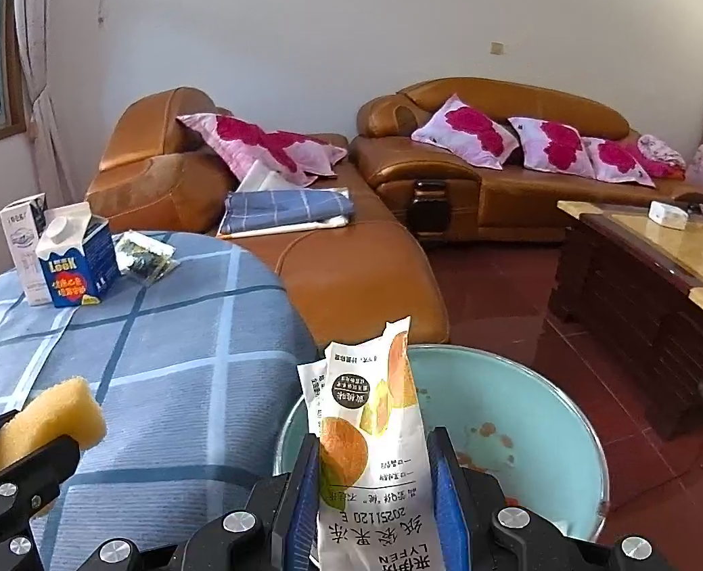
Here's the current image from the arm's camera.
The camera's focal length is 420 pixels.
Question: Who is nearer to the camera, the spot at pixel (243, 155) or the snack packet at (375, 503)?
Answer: The snack packet at (375, 503)

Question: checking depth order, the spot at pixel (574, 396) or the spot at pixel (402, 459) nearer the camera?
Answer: The spot at pixel (402, 459)

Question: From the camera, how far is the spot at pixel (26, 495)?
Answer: About 0.09 m

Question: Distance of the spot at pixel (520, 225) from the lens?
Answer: About 1.90 m

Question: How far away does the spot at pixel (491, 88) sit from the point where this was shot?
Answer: About 2.27 m

